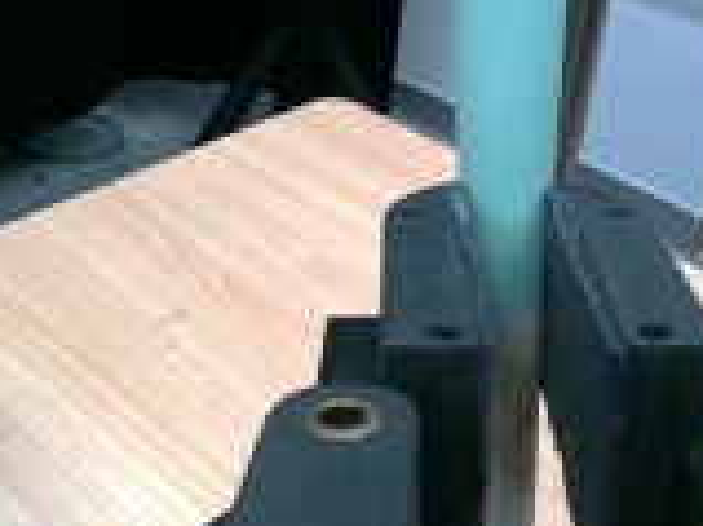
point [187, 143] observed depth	1.93 metres
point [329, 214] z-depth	0.67 metres
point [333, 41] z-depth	1.72 metres
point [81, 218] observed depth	0.65 metres
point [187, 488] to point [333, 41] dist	1.35 metres
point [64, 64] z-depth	1.74 metres
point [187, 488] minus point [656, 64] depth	-1.14 metres
